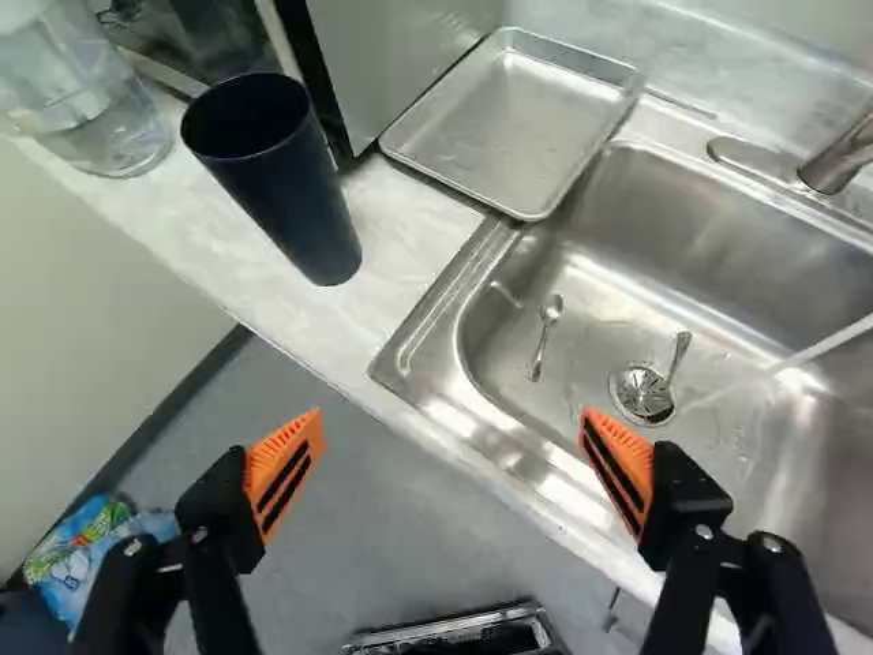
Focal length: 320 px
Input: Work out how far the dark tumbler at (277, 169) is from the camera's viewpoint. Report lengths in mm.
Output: 212 millimeters
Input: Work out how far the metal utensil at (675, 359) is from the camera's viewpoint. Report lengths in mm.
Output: 538 millimeters
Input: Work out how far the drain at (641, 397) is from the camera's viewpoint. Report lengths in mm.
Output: 523 millimeters
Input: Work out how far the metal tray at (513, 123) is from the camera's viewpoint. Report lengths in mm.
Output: 440 millimeters
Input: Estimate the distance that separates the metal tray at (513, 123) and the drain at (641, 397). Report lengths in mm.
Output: 456 millimeters
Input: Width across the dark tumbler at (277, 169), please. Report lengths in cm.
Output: 8.0 centimeters
